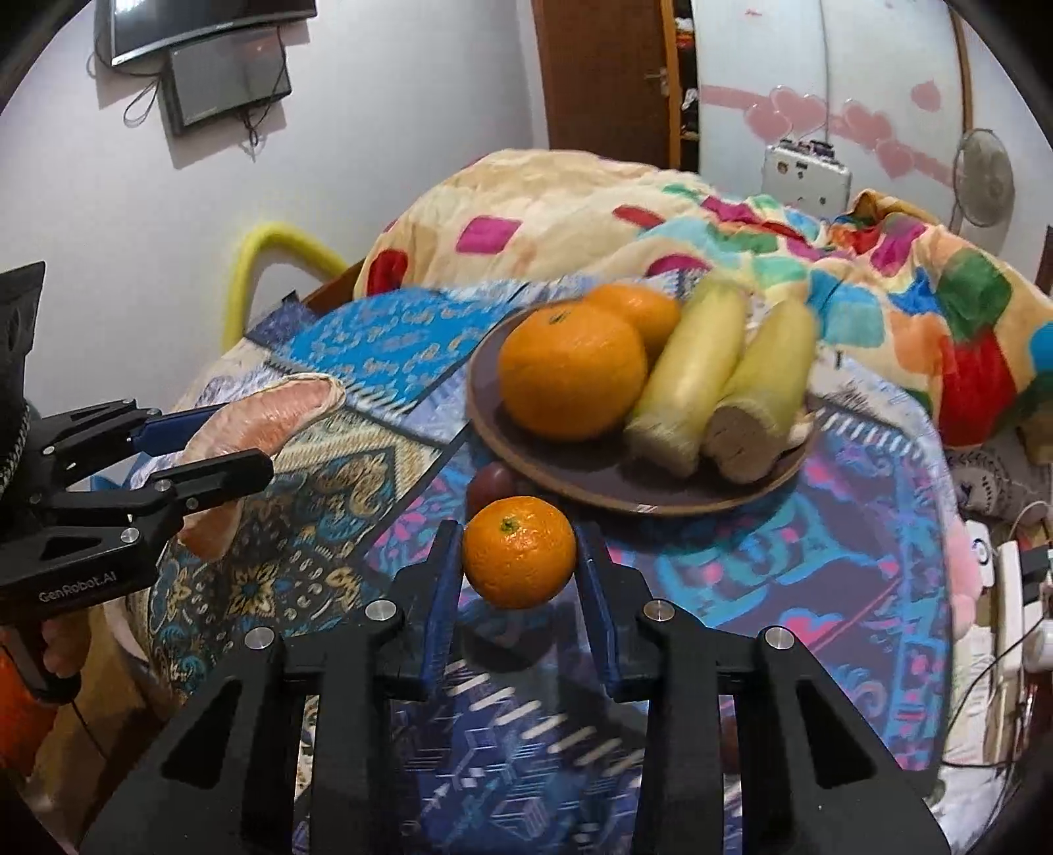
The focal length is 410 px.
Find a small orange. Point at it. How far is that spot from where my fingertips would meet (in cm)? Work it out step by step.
Where the fingertips would meet: at (518, 548), depth ≈ 12.9 cm
Small orange: at (520, 550), depth ≈ 10.3 cm
Forward = object depth − fingertip depth = 10.3 − 12.9 = -2.6 cm
Right of the fingertips ≈ 0.1 cm
Down from the fingertips ≈ -0.7 cm
Distance = √(forward² + right² + down²) = √((-2.6)² + 0.1² + (-0.7)²) = 2.7 cm
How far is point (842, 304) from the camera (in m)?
0.363
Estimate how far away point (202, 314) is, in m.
0.892
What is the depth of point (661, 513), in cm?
14.2
